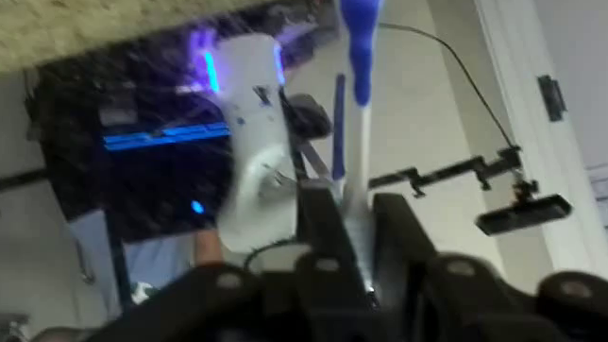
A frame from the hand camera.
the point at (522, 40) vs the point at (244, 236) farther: the point at (522, 40)
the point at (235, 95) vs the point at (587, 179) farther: the point at (587, 179)
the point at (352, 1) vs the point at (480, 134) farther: the point at (480, 134)
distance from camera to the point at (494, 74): 1.94 metres
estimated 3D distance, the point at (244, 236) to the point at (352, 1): 1.18 metres
